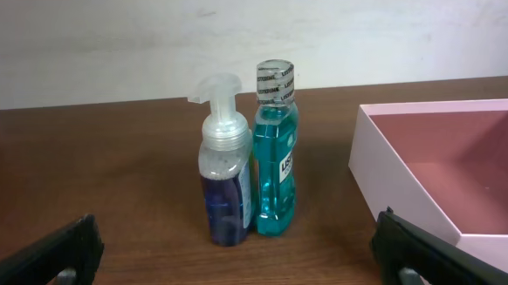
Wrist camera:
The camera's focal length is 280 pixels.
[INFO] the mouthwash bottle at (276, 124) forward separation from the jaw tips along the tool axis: 15 cm.
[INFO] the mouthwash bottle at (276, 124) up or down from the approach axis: Down.
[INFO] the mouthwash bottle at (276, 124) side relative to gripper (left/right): Right.
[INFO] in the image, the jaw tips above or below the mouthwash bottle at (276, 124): Below.
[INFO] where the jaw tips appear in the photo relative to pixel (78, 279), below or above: Above.
